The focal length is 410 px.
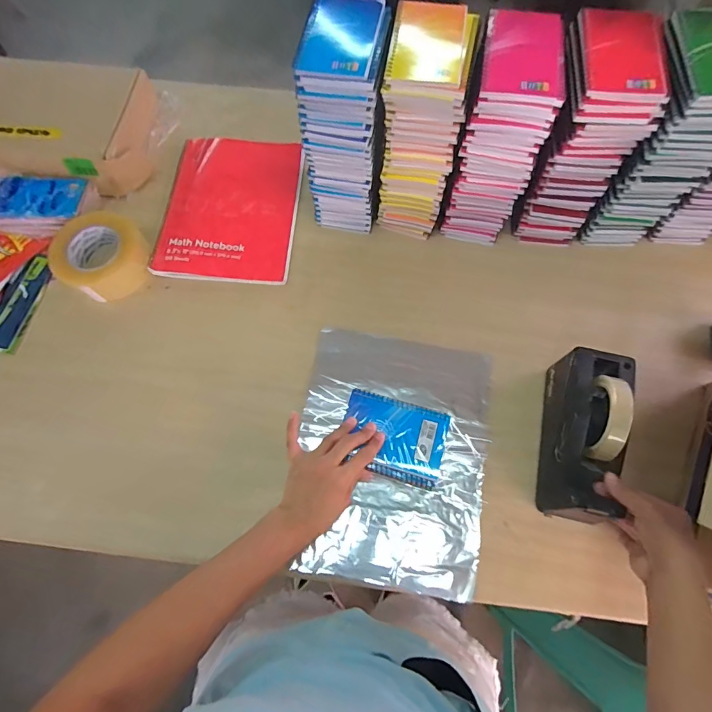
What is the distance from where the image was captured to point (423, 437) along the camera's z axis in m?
0.511

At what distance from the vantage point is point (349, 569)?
0.512m

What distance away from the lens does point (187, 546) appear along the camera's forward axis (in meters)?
0.569

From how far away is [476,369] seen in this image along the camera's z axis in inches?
23.79

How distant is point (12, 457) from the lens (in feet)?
1.968

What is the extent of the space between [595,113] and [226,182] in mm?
564

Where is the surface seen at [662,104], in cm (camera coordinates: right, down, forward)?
(33.7, -27.5, 44.0)

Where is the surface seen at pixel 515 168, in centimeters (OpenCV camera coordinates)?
(20.6, -24.1, 52.1)

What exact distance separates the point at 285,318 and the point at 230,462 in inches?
9.14

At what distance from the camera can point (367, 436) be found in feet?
1.638

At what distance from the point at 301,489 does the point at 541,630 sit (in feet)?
3.438

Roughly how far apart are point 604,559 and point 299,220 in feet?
2.195

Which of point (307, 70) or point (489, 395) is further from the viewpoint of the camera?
point (489, 395)

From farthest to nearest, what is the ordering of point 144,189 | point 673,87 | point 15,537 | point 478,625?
point 478,625 → point 144,189 → point 15,537 → point 673,87

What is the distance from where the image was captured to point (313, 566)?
0.516 metres

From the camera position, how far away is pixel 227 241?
679 millimetres

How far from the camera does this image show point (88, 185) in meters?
0.690

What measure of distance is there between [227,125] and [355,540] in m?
0.856

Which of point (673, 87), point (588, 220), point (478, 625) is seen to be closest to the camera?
point (673, 87)

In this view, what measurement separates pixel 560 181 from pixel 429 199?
182mm

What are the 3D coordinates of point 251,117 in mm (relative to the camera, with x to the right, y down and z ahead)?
(-232, -533, 919)

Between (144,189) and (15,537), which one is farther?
(144,189)

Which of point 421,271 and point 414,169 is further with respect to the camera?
point 421,271
